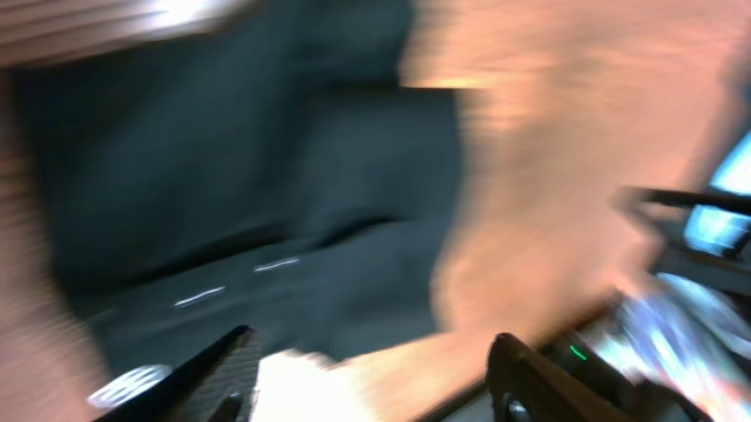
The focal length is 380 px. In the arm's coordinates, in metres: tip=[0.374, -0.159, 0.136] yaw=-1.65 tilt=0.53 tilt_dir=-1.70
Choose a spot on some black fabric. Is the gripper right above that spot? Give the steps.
Black fabric: pixel (241, 151)
Spot straight below the gripper: (241, 166)
Offset right in the image ≈ 0.001 m
Offset up in the image ≈ 0.008 m
Image right, in the arm's axes = (cos(yaw), sin(yaw)) = (cos(-1.65), sin(-1.65)) = (-0.079, -0.997)
Image up, in the arm's axes = (-sin(yaw), cos(yaw)) = (0.997, -0.079)
Move = offset right × image right + offset up × image up = 0.001 × (-0.079, -0.997) + 0.008 × (0.997, -0.079) = (0.008, -0.002) m
Goal = tip + move = (0.374, -0.159) + (0.008, -0.002) = (0.382, -0.161) m
Distance to move = √(0.008² + (-0.002)²) = 0.008 m
Lined up (within 0.02 m)? 0.008 < 0.02, so yes
